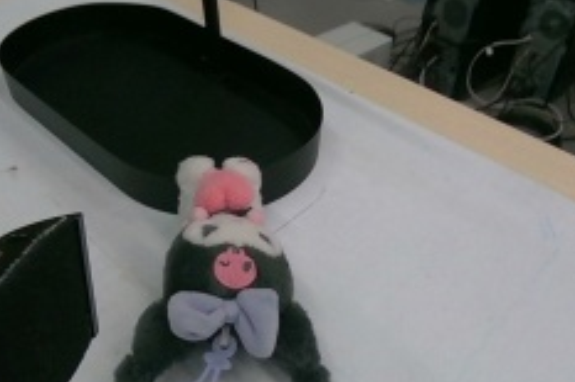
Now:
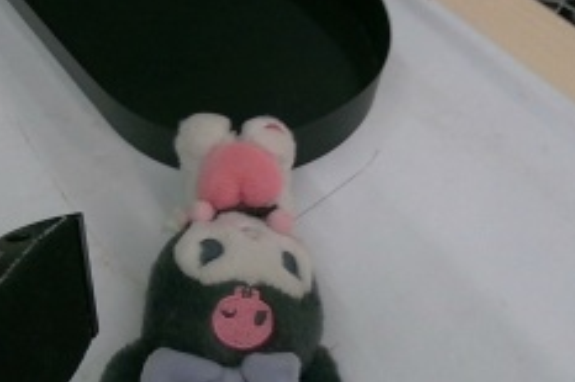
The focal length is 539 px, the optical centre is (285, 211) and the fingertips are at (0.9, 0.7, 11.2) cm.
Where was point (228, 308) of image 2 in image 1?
[224, 260]
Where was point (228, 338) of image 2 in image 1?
[225, 280]
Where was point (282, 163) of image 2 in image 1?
[253, 184]
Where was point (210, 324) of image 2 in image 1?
[213, 270]
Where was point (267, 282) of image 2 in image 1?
[249, 244]
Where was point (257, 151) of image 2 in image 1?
[235, 174]
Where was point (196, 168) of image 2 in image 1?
[192, 189]
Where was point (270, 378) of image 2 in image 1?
[257, 303]
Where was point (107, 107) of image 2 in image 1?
[119, 172]
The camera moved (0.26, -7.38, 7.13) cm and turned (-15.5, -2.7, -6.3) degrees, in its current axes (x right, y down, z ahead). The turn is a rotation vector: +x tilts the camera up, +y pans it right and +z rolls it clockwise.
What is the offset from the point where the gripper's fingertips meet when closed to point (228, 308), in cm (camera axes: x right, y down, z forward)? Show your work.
Match in image 1: (224, 260)
Lens distortion: small
With the camera's turn undone = (224, 260) rotated by (15.5, 2.7, 6.3) degrees = (252, 108)
Shift in y = 108 − 308 = -200 px
Pixels from centre = 108 − 211 = -103 px
Depth = (focal length × move down − pixels from centre × move ahead) ÷ shift = (539 × (-7.38) − (-103) × 7.13) ÷ (-200) = (-3977.82 − (-734.39)) ÷ (-200) = -3243.43 ÷ (-200) = 16.2 cm
Right of the camera = (x − centre x) × depth ÷ focal length = (228 − 285) × 16.2 ÷ 539 = -1.7 cm
Down from the camera = (y − centre y) × depth ÷ focal length = (308 − 211) × 16.2 ÷ 539 = 2.9 cm
Offset = (right, down, depth) − fingertips = (-1.7, 2.9, 16.2) − (0.9, 0.7, 11.2) = (-2.6, 2.2, 5.0) cm
Between the fingers? no
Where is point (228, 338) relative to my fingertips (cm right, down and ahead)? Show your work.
Match in image 1: (225, 280)
Lens distortion: small
With the camera's turn undone = (225, 280) rotated by (15.5, 2.7, 6.3) degrees = (251, 128)
Shift in y = 128 − 338 = -210 px
Pixels from centre = 128 − 211 = -83 px
Depth = (focal length × move down − pixels from centre × move ahead) ÷ shift = (539 × (-7.38) − (-83) × 7.13) ÷ (-210) = (-3977.82 − (-591.79)) ÷ (-210) = -3386.03 ÷ (-210) = 16.1 cm
Right of the camera = (x − centre x) × depth ÷ focal length = (228 − 285) × 16.1 ÷ 539 = -1.7 cm
Down from the camera = (y − centre y) × depth ÷ focal length = (338 − 211) × 16.1 ÷ 539 = 3.8 cm
Offset = (right, down, depth) − fingertips = (-1.7, 3.8, 16.1) − (0.9, 0.7, 11.2) = (-2.6, 3.1, 4.9) cm
Between the fingers? no
